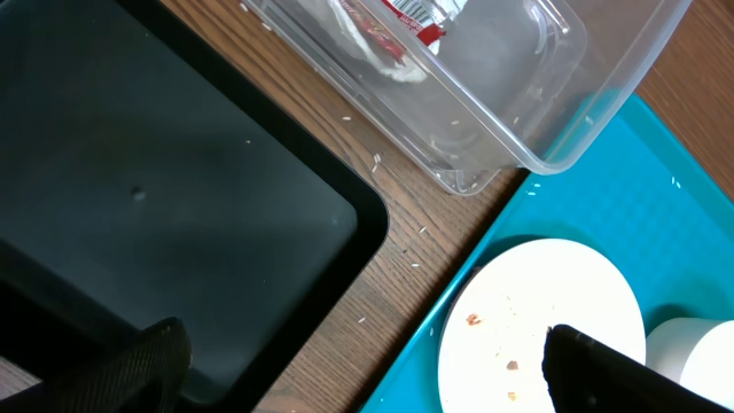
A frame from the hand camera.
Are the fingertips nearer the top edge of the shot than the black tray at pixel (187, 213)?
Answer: No.
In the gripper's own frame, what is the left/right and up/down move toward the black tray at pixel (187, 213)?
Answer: Left: 11.6 cm, down: 3.7 cm.
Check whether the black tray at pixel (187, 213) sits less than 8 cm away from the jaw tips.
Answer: No.
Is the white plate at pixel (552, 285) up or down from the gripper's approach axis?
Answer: Down.
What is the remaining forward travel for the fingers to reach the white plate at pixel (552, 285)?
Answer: Around 17.1 cm.
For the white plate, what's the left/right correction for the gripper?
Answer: Right: 14.9 cm.
